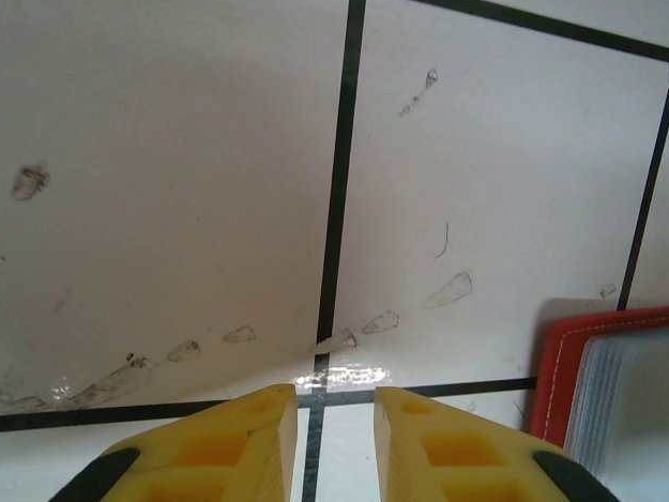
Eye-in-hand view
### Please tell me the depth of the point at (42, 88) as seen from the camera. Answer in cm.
7.8

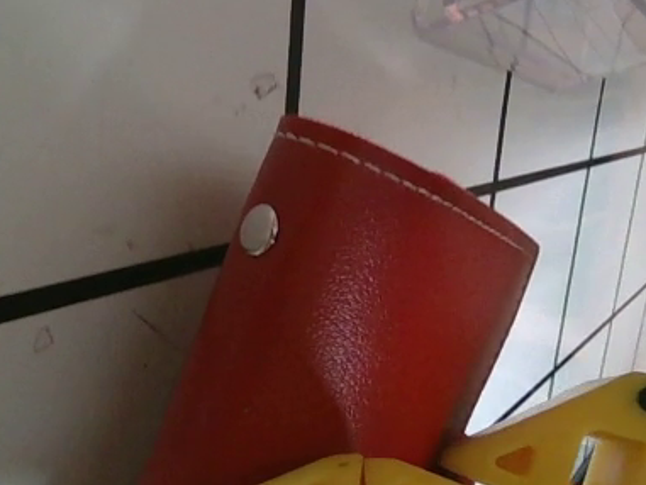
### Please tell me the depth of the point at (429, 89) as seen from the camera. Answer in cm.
16.7

